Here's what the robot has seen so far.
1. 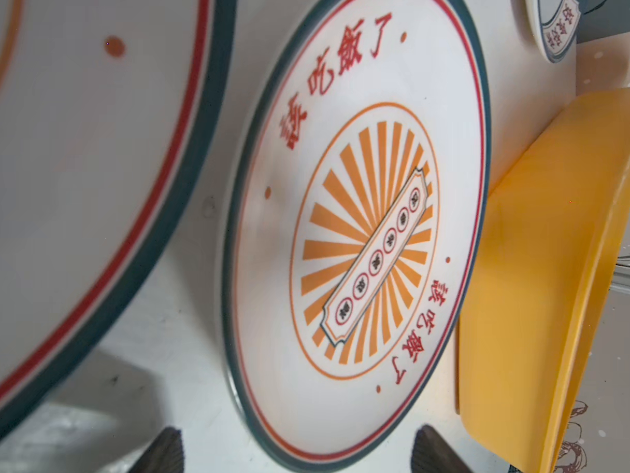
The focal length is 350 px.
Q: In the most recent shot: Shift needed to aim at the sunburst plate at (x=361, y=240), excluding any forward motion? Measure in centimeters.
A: Right by 2.8 cm, up by 2.4 cm.
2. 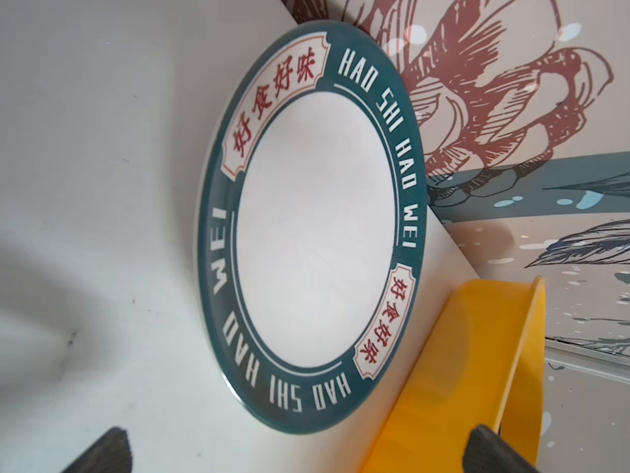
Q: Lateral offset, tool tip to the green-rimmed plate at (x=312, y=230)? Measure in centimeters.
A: Right by 1.0 cm.
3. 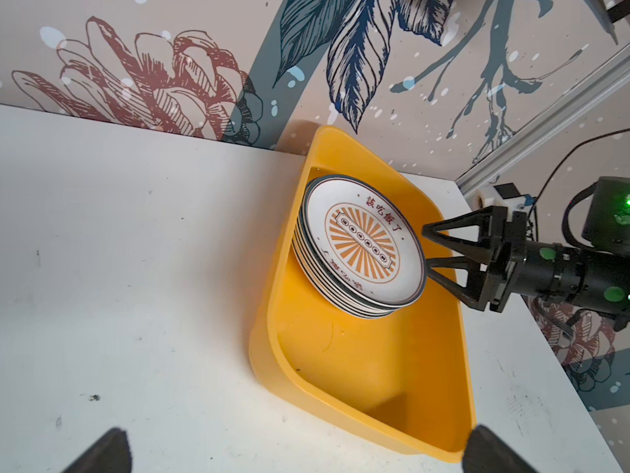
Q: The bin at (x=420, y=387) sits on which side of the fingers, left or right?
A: Right.
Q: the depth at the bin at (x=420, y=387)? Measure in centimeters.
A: 41.2 cm.
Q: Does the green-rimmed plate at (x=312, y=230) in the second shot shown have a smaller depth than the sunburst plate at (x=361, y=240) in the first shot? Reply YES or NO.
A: NO.
